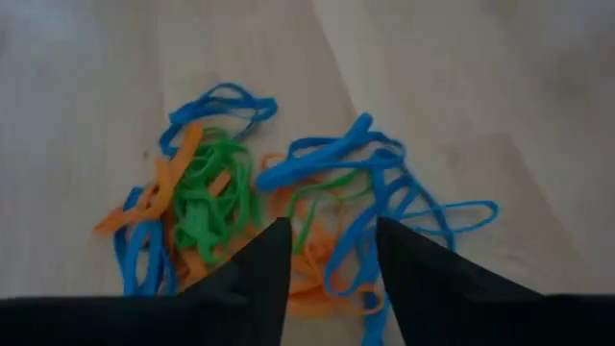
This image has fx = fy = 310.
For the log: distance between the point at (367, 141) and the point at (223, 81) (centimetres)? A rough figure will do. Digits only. 12
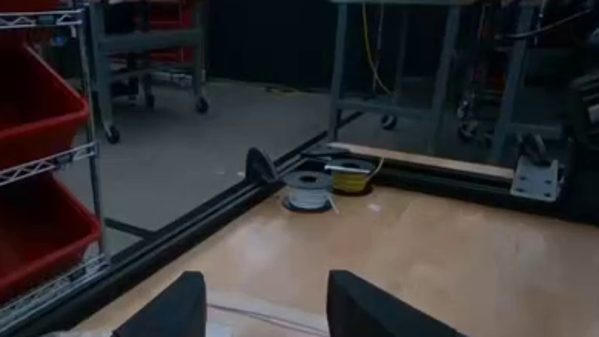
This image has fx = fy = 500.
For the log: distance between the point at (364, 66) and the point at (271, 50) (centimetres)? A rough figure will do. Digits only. 124
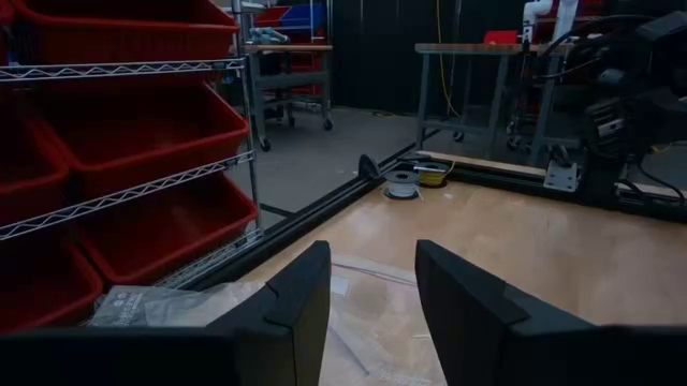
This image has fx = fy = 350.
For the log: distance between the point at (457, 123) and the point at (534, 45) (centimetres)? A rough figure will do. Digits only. 88
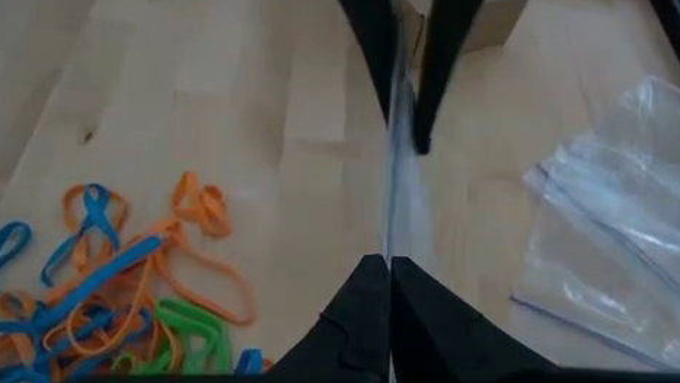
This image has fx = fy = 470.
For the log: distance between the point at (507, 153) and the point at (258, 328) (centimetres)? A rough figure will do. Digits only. 22
